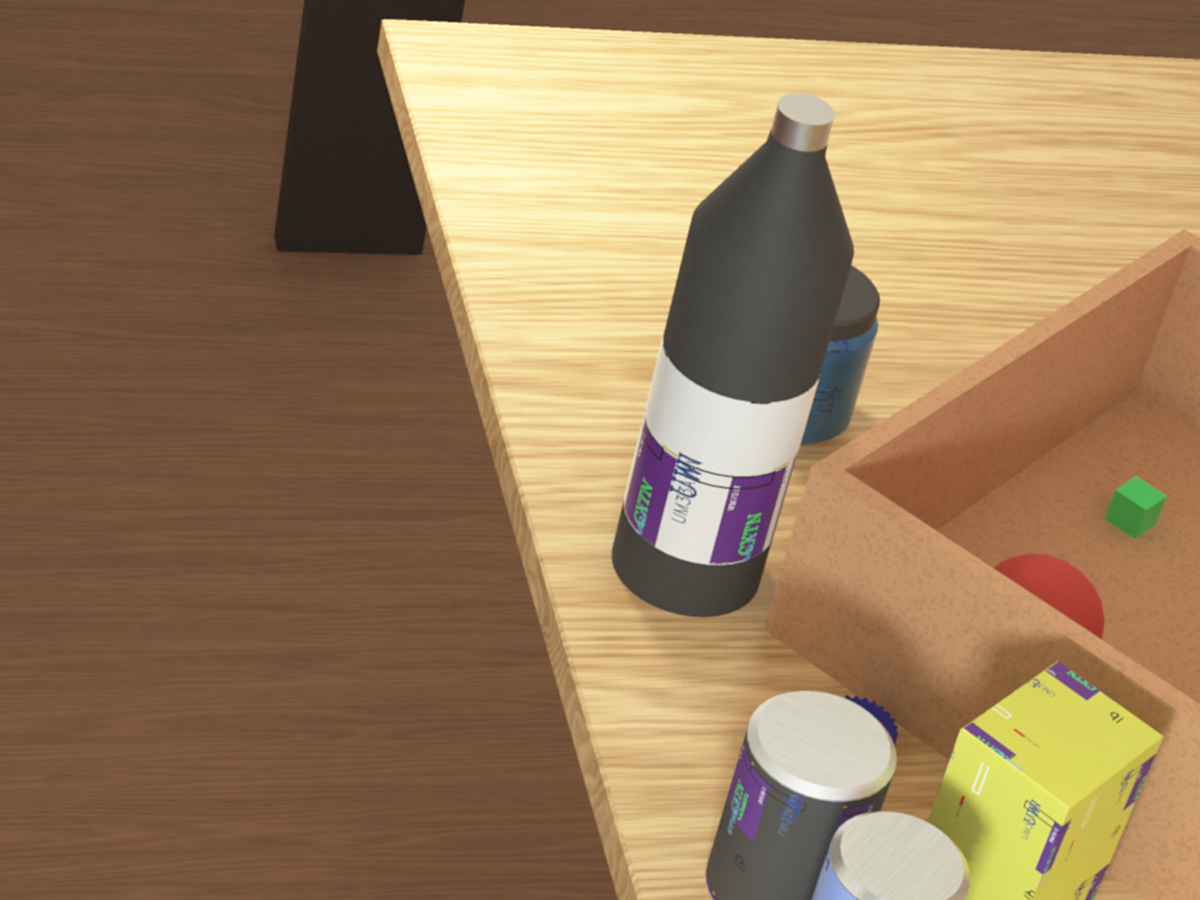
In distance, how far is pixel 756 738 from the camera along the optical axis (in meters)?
1.314

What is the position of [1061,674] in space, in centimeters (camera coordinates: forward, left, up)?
(135.7, -23.0, -11.2)

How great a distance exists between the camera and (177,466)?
3046 millimetres

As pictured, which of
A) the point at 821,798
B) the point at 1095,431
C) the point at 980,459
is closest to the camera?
the point at 821,798

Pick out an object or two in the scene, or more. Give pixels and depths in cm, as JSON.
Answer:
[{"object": "block", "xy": [1135, 507], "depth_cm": 166.0}]

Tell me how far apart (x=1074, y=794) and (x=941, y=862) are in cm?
8.2

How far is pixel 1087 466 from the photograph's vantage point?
172.0 centimetres

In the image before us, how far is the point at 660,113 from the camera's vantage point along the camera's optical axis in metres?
1.970

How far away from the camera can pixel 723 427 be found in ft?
4.791

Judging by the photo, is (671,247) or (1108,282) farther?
(671,247)

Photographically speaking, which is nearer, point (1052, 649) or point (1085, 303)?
point (1052, 649)

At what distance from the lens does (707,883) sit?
54.17 inches

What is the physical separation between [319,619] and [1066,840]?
5.468ft

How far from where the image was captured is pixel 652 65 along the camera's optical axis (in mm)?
2021

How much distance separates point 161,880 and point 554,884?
379mm

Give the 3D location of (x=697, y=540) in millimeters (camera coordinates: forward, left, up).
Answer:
(1509, -54, -50)

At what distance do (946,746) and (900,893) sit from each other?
0.262 m

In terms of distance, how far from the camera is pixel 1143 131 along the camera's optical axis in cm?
207.7
